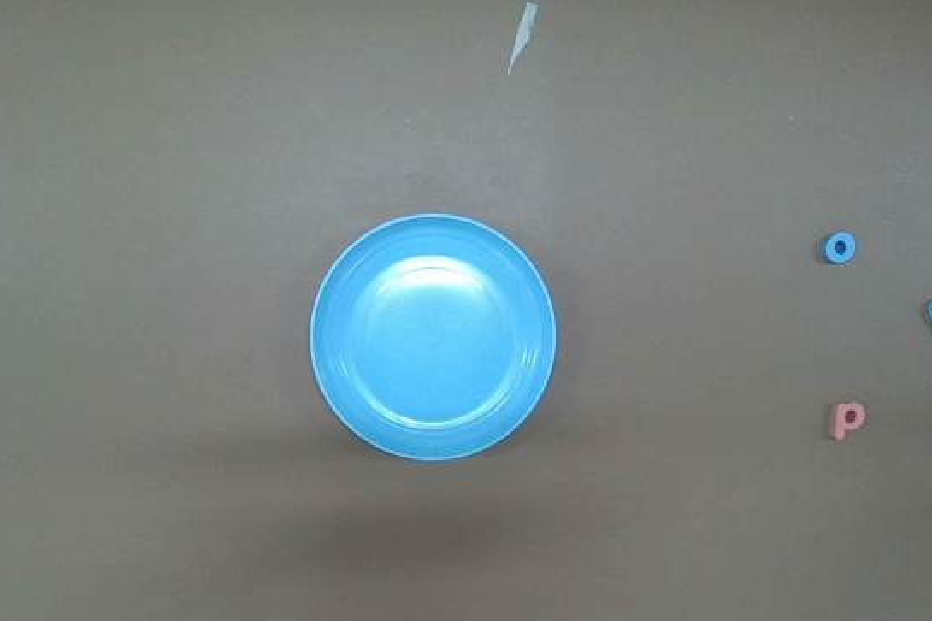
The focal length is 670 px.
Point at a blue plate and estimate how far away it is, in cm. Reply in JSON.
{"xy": [435, 310], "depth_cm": 54.7}
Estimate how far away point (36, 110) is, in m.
0.520
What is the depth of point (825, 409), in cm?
57.7
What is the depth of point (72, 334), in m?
0.552
